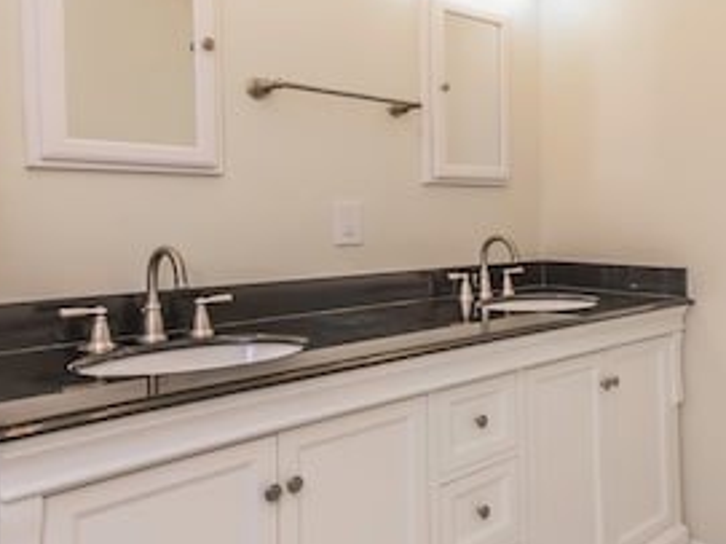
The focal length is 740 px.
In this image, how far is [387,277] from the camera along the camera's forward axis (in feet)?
6.76

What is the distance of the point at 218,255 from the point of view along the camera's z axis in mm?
1795

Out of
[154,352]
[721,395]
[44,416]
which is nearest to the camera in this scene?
[44,416]

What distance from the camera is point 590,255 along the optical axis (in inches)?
91.4

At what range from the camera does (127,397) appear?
3.66 ft

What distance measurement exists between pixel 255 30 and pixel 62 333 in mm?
796

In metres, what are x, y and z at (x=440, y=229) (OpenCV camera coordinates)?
(0.25, -0.13, 2.20)

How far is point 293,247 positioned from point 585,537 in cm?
102

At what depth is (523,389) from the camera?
64.5 inches

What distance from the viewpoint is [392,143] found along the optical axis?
6.82ft

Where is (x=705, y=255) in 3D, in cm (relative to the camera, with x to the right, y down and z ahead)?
(100, -5, 198)

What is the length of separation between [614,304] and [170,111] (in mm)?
1217

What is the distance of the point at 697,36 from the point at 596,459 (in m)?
1.22

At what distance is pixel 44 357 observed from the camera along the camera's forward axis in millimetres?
1495

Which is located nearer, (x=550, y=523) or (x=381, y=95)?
(x=550, y=523)

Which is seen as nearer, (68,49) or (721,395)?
(68,49)

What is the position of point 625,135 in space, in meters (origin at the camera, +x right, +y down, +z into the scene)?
(0.83, -0.43, 2.17)

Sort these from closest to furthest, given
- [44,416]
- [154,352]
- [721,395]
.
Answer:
[44,416] < [154,352] < [721,395]

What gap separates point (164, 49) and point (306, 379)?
0.85 metres

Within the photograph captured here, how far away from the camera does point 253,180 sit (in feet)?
6.03

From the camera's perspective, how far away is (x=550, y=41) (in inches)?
94.0

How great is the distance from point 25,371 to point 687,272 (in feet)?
5.40

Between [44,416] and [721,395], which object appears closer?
[44,416]
